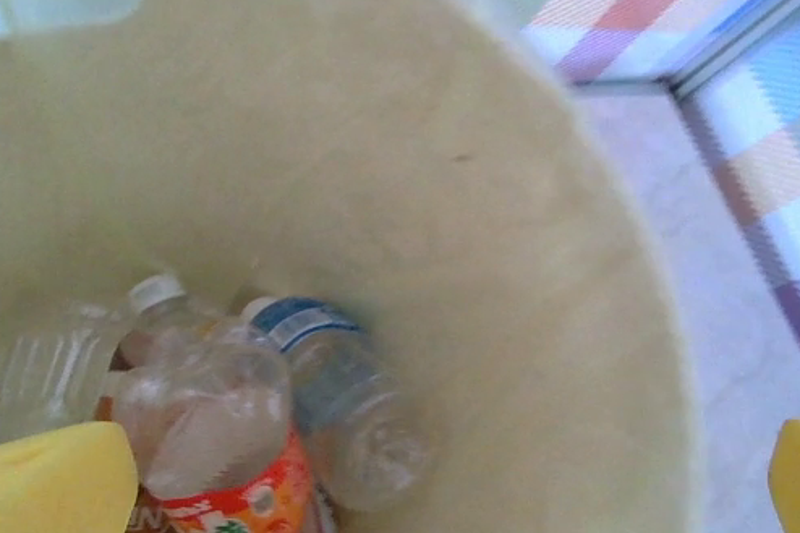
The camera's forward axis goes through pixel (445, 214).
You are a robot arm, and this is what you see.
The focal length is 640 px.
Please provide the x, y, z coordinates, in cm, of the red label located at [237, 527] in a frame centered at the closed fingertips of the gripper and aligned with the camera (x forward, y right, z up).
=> (14.7, -8.0, -8.4)
